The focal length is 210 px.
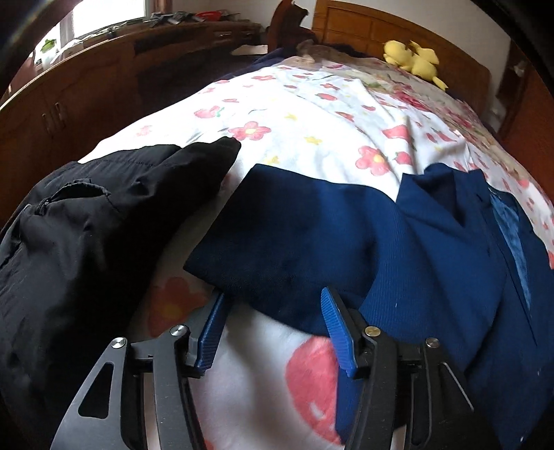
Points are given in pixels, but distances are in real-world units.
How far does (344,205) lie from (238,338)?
118 millimetres

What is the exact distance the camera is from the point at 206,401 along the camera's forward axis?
0.086 meters

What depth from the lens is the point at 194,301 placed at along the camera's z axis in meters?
0.114

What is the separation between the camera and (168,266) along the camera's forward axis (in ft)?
0.407

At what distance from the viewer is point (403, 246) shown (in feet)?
0.402

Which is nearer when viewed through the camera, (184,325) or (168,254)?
(184,325)

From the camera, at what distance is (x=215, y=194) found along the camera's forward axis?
161 mm

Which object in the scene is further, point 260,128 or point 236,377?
point 260,128

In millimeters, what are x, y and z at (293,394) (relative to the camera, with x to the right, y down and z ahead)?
(10, 83, 92)

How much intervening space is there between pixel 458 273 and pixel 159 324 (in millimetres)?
206

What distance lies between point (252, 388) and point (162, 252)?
0.325 ft

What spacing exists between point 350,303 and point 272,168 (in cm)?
12.9

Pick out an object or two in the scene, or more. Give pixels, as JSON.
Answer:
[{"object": "bed", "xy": [311, 114]}, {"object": "black garment", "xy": [87, 221]}, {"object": "yellow plush toy", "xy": [413, 60]}]

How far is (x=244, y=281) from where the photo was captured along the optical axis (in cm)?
11.7

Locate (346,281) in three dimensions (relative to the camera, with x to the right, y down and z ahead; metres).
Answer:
(0.042, 0.027, 0.120)

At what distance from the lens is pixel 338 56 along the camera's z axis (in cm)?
90.9

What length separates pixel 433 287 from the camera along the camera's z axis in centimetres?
10.5

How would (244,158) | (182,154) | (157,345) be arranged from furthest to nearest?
(244,158), (182,154), (157,345)
